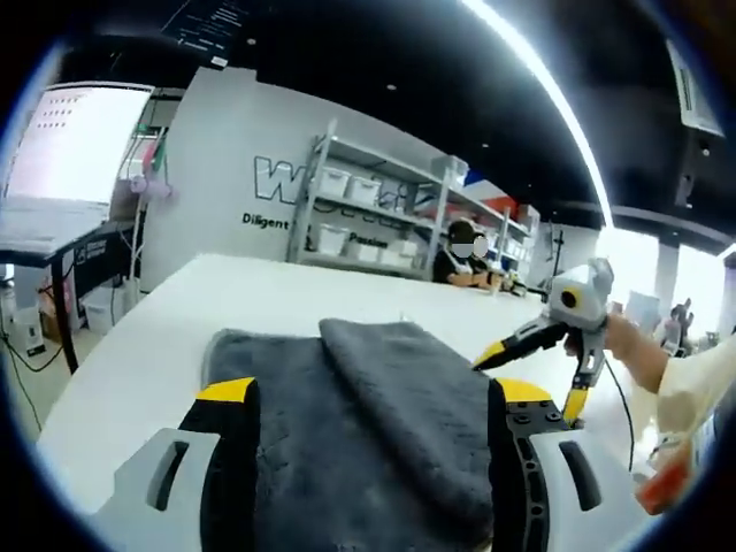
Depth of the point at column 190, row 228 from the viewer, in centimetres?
194.9
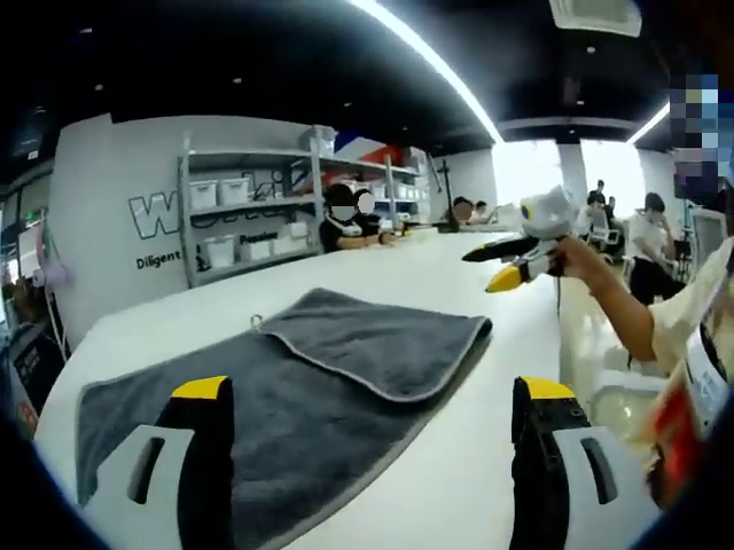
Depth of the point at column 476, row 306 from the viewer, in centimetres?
40.1
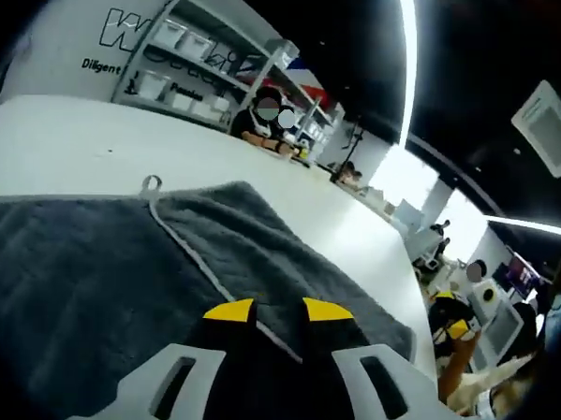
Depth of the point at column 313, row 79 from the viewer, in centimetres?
370.7
